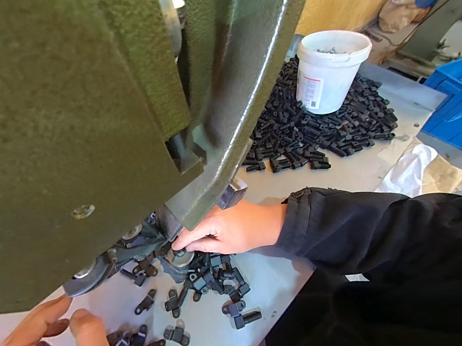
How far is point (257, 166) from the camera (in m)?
0.372
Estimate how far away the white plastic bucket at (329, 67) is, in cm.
40.3
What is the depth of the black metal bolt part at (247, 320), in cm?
26.0
